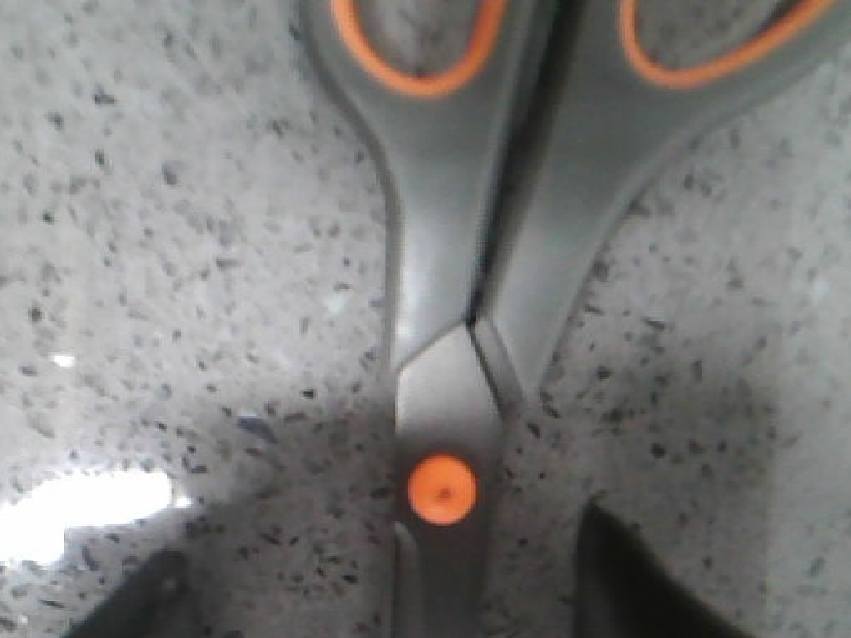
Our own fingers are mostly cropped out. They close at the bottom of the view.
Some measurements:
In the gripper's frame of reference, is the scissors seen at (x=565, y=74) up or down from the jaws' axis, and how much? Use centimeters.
Move 7 cm up.
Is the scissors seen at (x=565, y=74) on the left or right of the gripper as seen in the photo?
I'd say right.
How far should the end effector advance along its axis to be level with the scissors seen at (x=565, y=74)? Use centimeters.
2 cm or so.
